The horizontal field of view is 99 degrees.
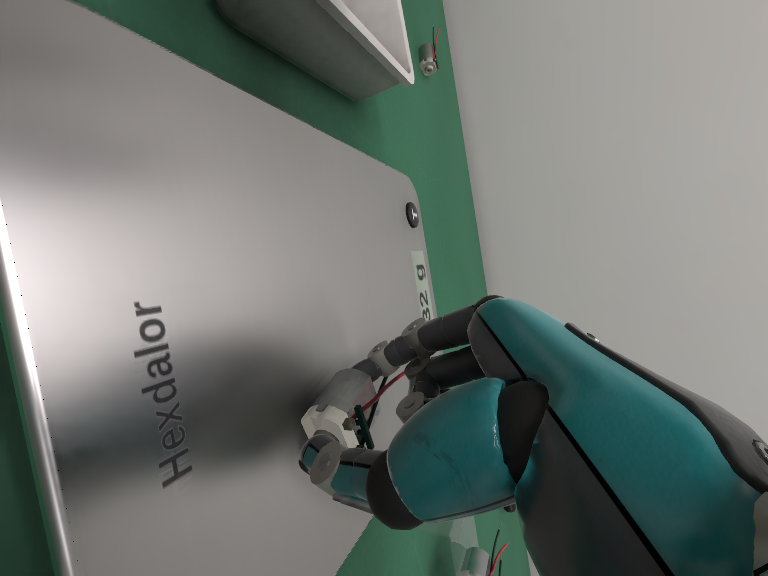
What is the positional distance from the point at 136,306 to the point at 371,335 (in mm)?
101

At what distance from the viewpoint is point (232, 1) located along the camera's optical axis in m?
0.117

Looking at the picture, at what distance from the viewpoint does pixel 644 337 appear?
49.0 centimetres

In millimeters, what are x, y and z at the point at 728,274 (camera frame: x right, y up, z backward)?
(466, 18, -441)

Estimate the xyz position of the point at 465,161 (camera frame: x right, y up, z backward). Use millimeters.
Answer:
(135, 209, -539)

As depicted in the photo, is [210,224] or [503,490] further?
[210,224]

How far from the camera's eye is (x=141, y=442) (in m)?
0.068

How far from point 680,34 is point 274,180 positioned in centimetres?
62.0

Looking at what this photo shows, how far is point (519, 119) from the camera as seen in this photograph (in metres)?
0.531

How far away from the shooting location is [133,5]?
96mm

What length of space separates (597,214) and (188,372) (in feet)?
1.894

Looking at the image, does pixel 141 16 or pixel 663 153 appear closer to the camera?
pixel 141 16

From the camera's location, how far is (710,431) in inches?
1.55

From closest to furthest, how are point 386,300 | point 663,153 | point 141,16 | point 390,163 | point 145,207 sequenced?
point 145,207
point 141,16
point 386,300
point 390,163
point 663,153

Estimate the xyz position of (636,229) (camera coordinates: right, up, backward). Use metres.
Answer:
(0.371, 0.086, -0.480)

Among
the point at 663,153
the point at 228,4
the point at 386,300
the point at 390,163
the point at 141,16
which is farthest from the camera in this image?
the point at 663,153

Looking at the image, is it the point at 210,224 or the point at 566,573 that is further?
the point at 210,224

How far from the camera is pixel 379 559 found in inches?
6.73

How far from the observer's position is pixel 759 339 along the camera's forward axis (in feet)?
1.426

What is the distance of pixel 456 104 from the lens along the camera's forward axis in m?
0.533

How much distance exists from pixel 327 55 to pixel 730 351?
0.616 m

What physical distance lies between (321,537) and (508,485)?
9.0 cm

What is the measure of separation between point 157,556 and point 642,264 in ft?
1.975
